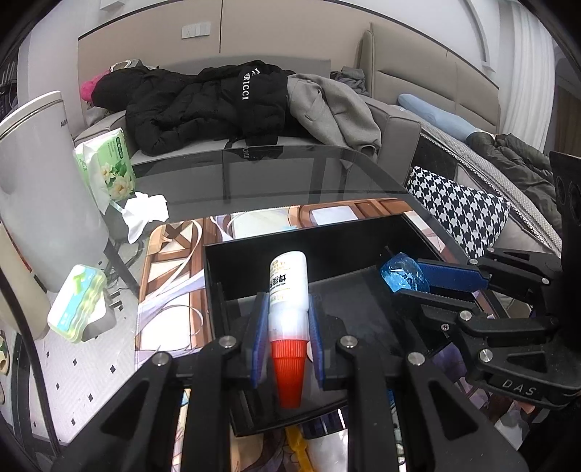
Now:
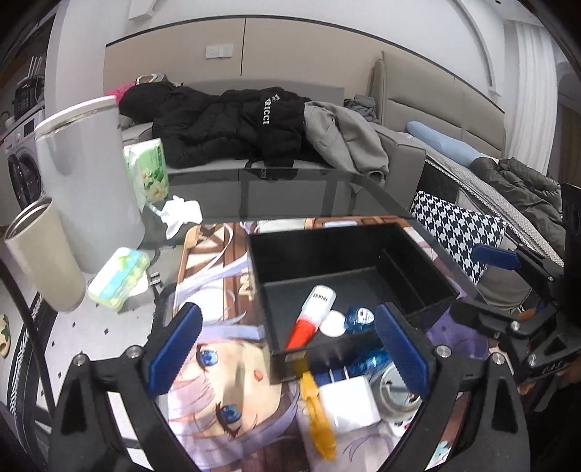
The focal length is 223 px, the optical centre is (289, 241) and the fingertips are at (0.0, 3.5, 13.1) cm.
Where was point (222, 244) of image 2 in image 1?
[189, 247]
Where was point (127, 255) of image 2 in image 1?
[81, 274]
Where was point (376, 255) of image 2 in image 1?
[377, 253]
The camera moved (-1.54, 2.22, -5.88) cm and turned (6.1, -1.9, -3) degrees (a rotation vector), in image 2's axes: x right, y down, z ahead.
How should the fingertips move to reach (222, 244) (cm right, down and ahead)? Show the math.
Match in image 1: (189, 247)
Lens distortion: too large to triangulate
Depth by eye ≈ 30.2 cm
Right of the camera ≈ -9.3 cm
Down from the camera ≈ 0.4 cm
Offset = (right, down, depth) - fingertips = (-9.3, 0.4, 30.2) - (0.0, 3.5, 13.1) = (-9.3, -3.1, 17.1) cm
If I closed now, would that point be between the fingertips? no
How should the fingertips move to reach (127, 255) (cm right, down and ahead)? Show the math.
Match in image 1: (81, 274)
Lens distortion: too large to triangulate
Depth by eye ≈ 21.1 cm
Right of the camera ≈ -19.0 cm
Down from the camera ≈ 1.6 cm
Offset = (right, down, depth) - fingertips = (-19.0, 1.6, 21.1) - (0.0, 3.5, 13.1) = (-19.0, -1.9, 8.0) cm
If I closed now, would that point be between the fingertips? no
